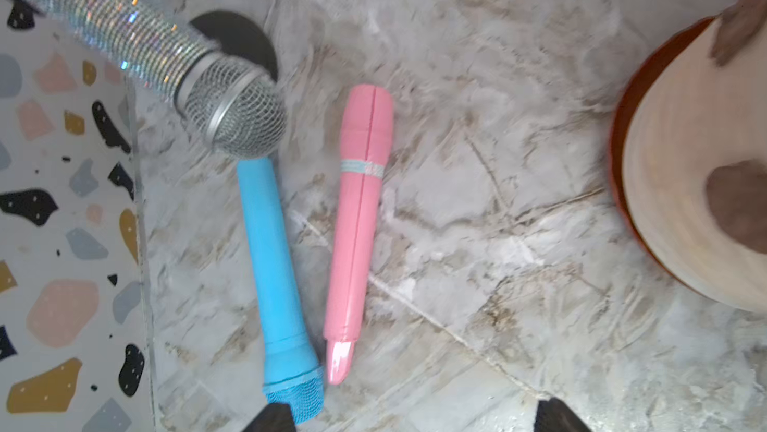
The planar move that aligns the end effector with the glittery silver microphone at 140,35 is 13.5 cm to the left and 8.6 cm up.
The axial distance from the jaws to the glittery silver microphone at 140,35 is 12.8 cm.
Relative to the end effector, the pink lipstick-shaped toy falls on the left.
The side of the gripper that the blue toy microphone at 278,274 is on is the left.
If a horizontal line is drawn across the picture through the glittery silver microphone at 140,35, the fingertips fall below it.
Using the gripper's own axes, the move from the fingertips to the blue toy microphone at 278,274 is 11.8 cm to the left, 8.5 cm down and 18.4 cm forward.
